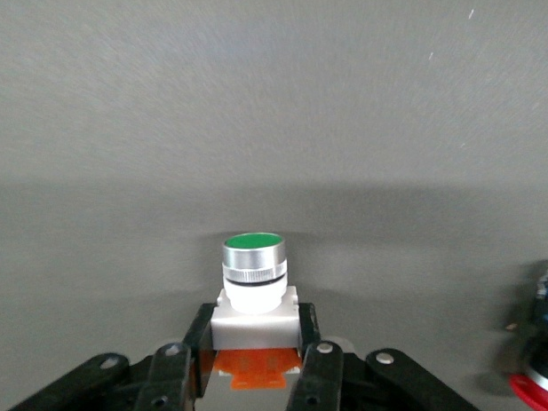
### Distance of the button located at (253, 288) from camera < 0.07 m?
Options: Yes | No
No

### Not the pixel distance, the real one: how far is the point at (502, 353) from the button located at (253, 288)?
Options: 0.321 m | 0.153 m
0.153 m

### how far apart the point at (543, 6) and the point at (454, 386)
Options: 0.200 m | 0.437 m
0.200 m

